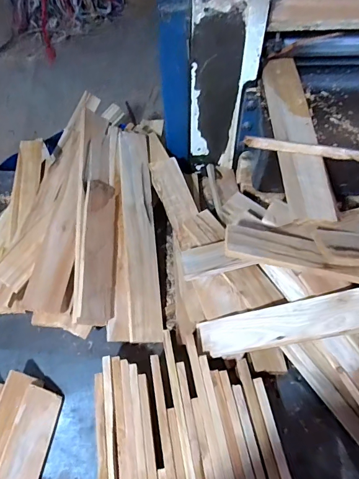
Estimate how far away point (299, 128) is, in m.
0.628
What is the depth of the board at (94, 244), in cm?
72.3
